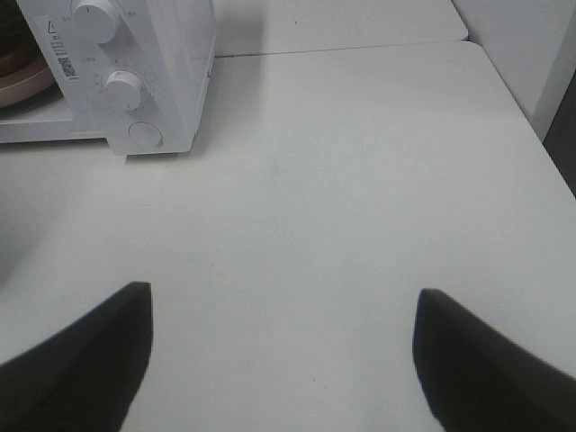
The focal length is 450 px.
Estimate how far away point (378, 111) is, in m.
0.571
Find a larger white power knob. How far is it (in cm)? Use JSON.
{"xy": [94, 17], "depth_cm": 39.6}
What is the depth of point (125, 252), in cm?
44.3
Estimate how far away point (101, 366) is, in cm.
8.6
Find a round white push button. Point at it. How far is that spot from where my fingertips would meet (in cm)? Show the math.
Where the fingertips would meet: at (289, 316), depth: about 12.0 cm
Round white push button: at (145, 134), depth: about 50.8 cm
Ahead = object depth - fingertip depth = 50.8 - 12.0 = 38.8 cm
Right of the fingertips: about -16.1 cm
Down from the fingertips: about -10.5 cm
Total distance = sqrt(ahead^2 + right^2 + down^2) = sqrt(38.8^2 + (-16.1)^2 + (-10.5)^2) = 43.3 cm
